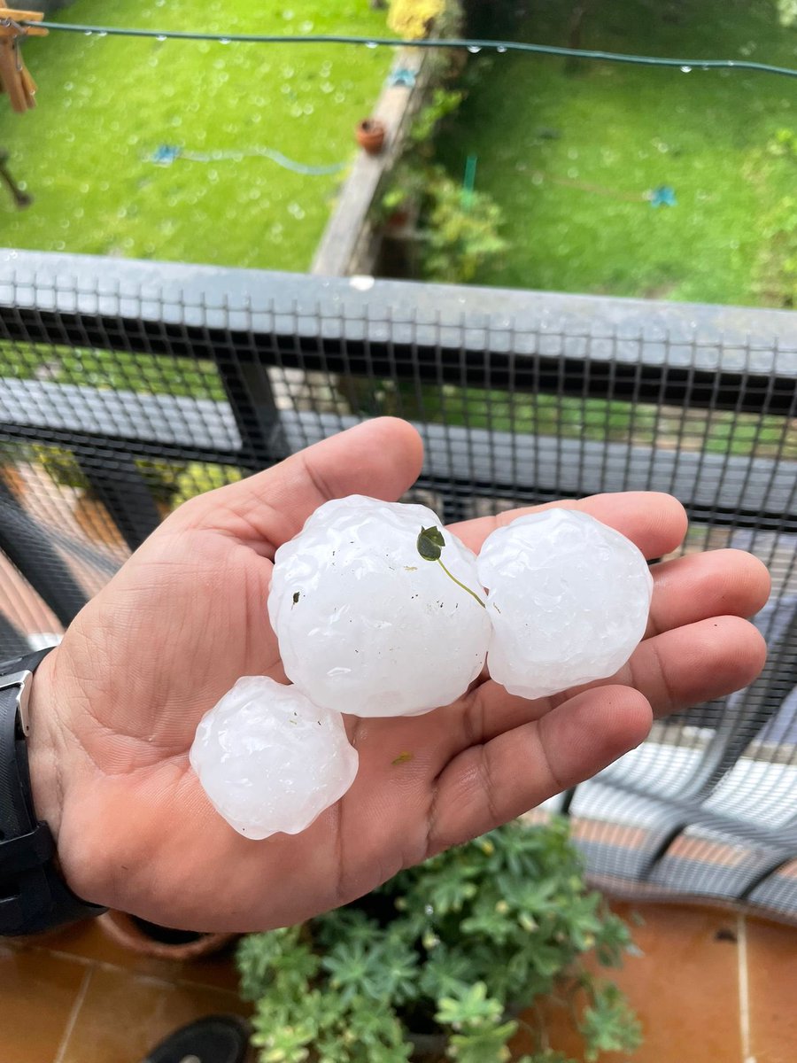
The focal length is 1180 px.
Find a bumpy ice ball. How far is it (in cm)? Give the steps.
Location: (377, 610)
Endpoints: (305, 525), (453, 700)
Apparent span = √((453 - 305)² + (700 - 525)²) = 229 px
Real span ≈ 5.4 cm
Depth = focal length · real span / apparent span = 1180 · 5.4 / 229 = 27.8 cm
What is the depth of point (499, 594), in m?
0.29
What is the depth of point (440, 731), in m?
0.30
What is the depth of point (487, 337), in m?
0.32
